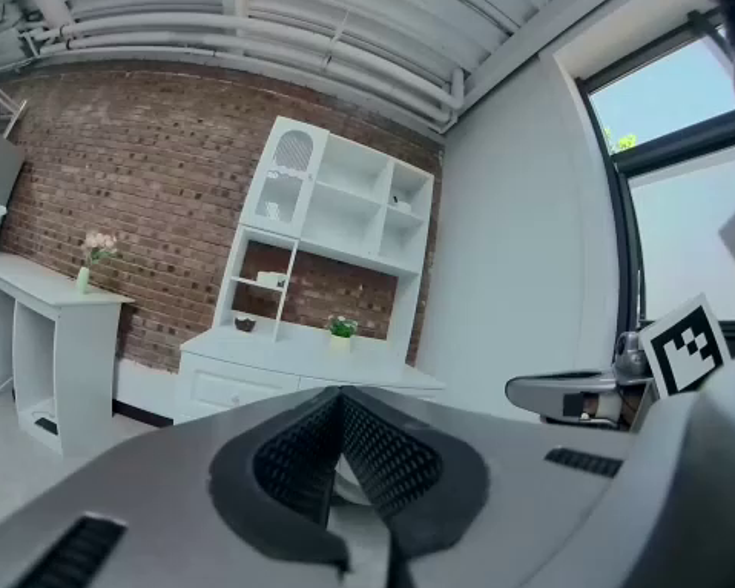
(1) What's the range from the camera to the surface at (x=425, y=427)? In centimeters, please. No need to be exact. Number only.
Solution: 7
(2) What's the range from the camera to the surface at (x=269, y=333)? In centimeters, please. No need to be exact. Number only.
Solution: 111
(3) What's the range from the camera to the surface at (x=257, y=240)? In centimeters, please. No need to be exact. Number only.
Solution: 113
(4) What's the range from the camera to the surface at (x=207, y=459)? In centimeters, please. No need to be exact. Number only.
Solution: 5
(5) What's the range from the camera to the surface at (x=361, y=450)? In centimeters, please. No need to be exact. Number only.
Solution: 9
(6) What's the range from the camera to the surface at (x=553, y=281)? In centimeters, please. No need to be exact. Number only.
Solution: 95
(7) How far does the surface at (x=260, y=128) lie from the point of view of this shot? In centimeters, please. No need to be exact. Number only.
Solution: 122
(8) How far apart are the surface at (x=361, y=450) and the surface at (x=425, y=427) in real space, point to point? In centimeters, please. No need to be exact. Number only.
Solution: 3
